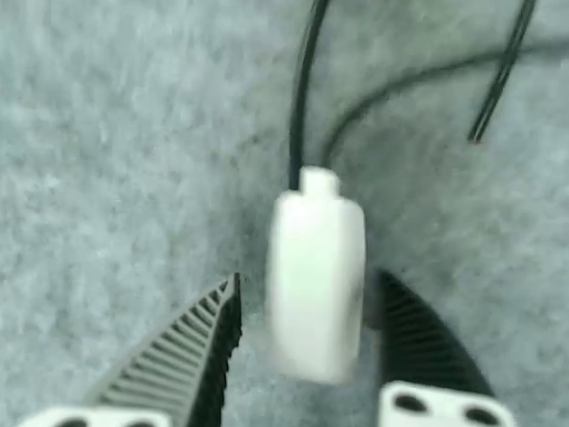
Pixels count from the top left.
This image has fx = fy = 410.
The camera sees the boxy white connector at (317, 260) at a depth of 10.7 centimeters.
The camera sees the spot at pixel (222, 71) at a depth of 12.8 centimeters.
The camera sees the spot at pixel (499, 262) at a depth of 14.0 centimeters.
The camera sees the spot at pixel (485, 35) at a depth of 13.3 centimeters.
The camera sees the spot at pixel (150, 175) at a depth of 12.9 centimeters.
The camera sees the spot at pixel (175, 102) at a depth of 12.8 centimeters.
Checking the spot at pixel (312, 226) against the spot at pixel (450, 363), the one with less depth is the spot at pixel (450, 363).
